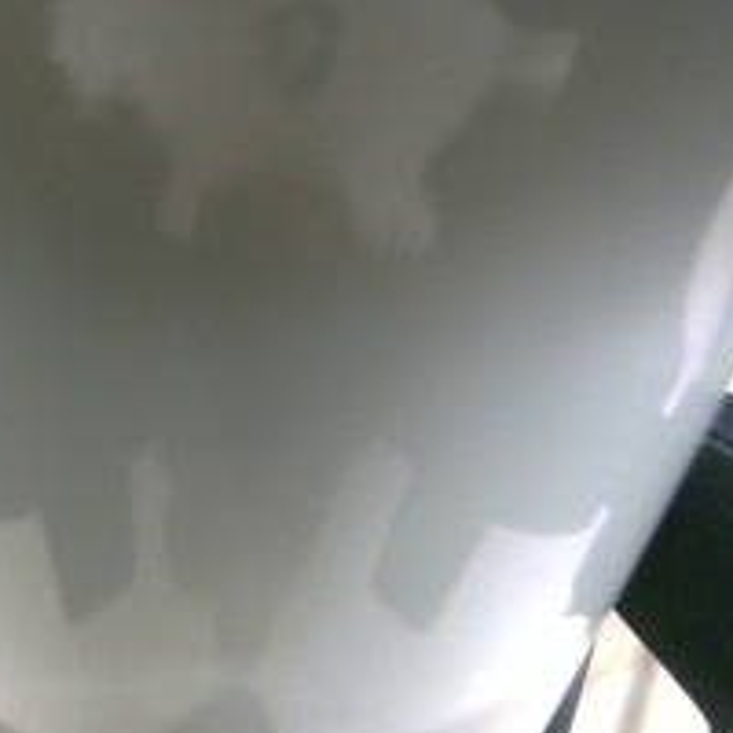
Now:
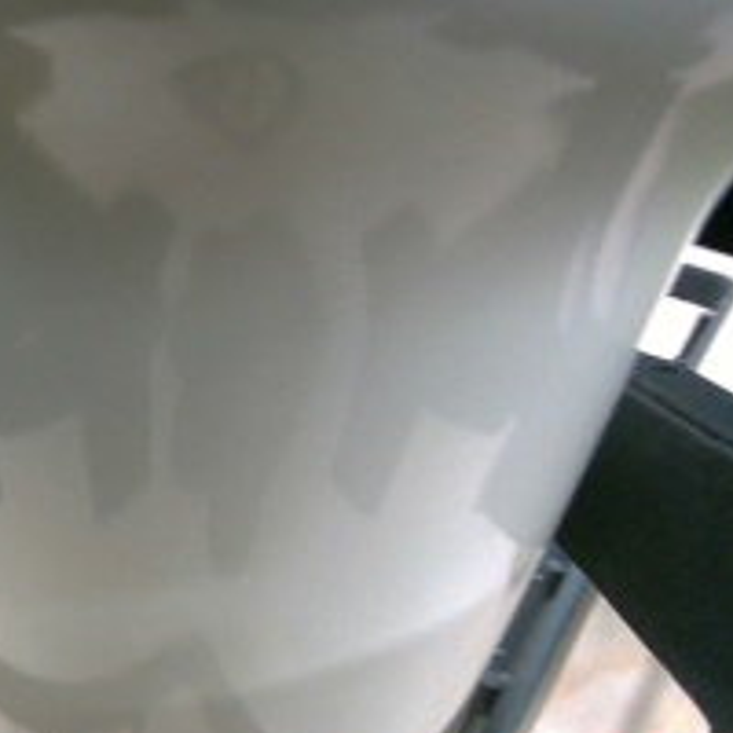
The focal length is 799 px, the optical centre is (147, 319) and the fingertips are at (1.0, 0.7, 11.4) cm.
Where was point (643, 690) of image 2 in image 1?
[640, 690]
